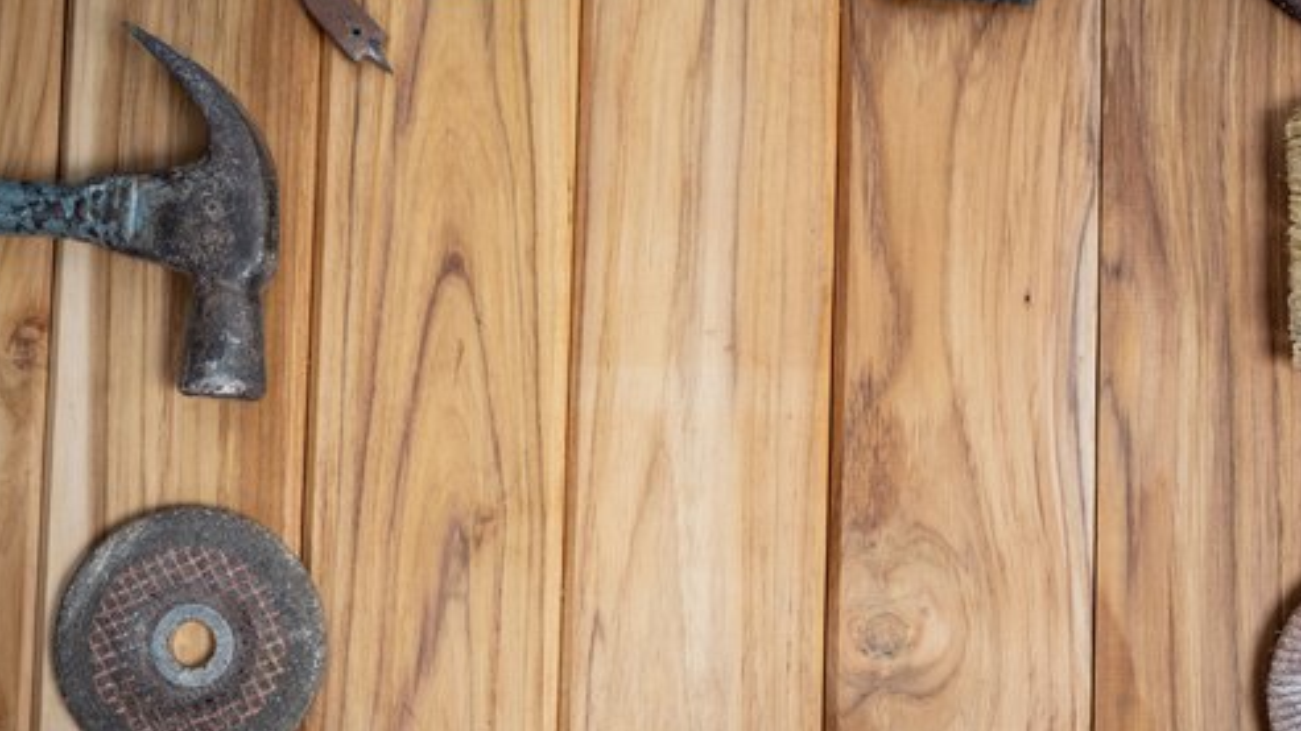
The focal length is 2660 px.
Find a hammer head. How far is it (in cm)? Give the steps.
Location: (215, 236)
Edges: (196, 64), (230, 397)
Size in pixels = √((230 - 196)² + (397 - 64)²) = 335 px
Physical size ≈ 11.6 cm
Distance from the camera = focal length · physical size / size in pixels = 2660 · 11.6 / 335 = 92.1 cm
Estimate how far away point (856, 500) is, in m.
0.96
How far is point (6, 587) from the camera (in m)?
0.94
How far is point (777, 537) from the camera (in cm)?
95.8
